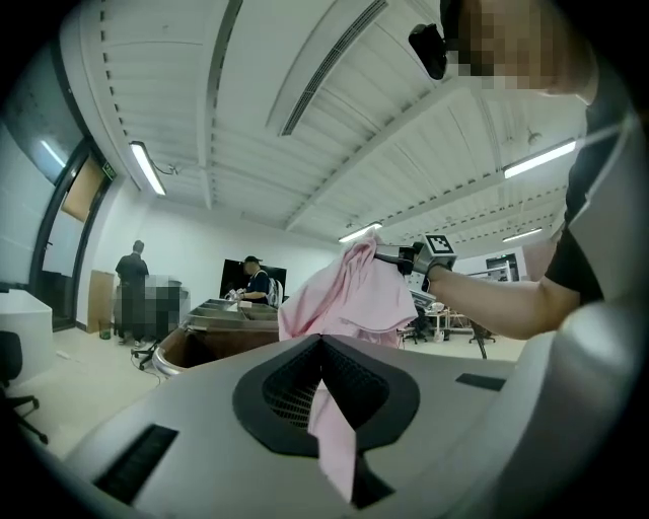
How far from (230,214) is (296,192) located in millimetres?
1655

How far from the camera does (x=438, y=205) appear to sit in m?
2.368

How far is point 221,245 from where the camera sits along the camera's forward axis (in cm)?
286.4

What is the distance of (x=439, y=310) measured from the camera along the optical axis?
3.626 m

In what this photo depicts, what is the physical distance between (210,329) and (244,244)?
313.3 cm

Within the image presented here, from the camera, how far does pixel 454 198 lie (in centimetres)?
210.5

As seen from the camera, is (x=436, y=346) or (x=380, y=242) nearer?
(x=380, y=242)

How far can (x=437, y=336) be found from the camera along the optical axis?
3.152m

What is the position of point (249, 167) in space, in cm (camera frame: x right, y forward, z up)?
(-112.5, 200.9, 139.3)

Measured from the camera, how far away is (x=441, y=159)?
1.567m

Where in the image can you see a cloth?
(332,441)

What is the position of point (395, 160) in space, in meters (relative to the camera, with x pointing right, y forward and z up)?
(0.985, 1.761, 1.335)

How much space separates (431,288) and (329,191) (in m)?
2.291

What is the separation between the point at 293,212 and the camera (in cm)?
331.5

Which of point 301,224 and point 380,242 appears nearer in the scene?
point 380,242

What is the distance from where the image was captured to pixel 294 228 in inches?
154.45

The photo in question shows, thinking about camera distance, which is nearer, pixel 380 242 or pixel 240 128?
pixel 380 242

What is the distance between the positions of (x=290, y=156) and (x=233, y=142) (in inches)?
30.89
